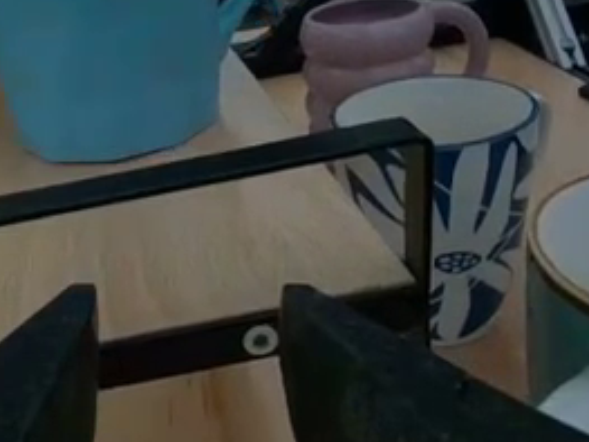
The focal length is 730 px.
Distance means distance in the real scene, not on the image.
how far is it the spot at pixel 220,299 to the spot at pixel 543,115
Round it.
~9 inches.
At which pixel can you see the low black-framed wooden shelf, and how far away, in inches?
153,256, 7 inches
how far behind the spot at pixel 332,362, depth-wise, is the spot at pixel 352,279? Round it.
~3 inches.
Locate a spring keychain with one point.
I can't tell, because I don't see any spring keychain.
